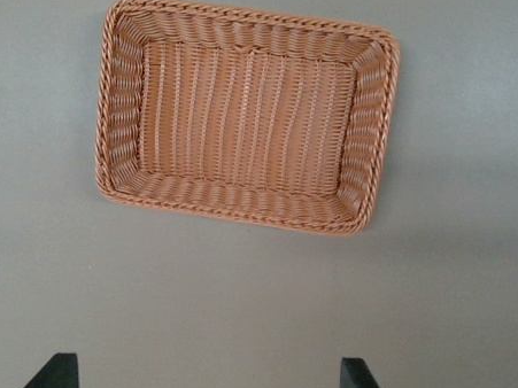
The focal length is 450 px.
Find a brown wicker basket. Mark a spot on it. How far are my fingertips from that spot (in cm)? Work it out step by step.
Where the fingertips would meet: pixel (209, 382), depth ≈ 16.4 cm
Brown wicker basket: pixel (242, 114), depth ≈ 58.2 cm
Forward = object depth − fingertip depth = 58.2 − 16.4 = 41.8 cm
Right of the fingertips ≈ 1.7 cm
Down from the fingertips ≈ -19.2 cm
Distance = √(forward² + right² + down²) = √(41.8² + 1.7² + (-19.2)²) = 46.0 cm
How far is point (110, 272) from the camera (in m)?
0.64
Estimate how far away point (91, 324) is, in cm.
66.0
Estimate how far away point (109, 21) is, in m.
0.51
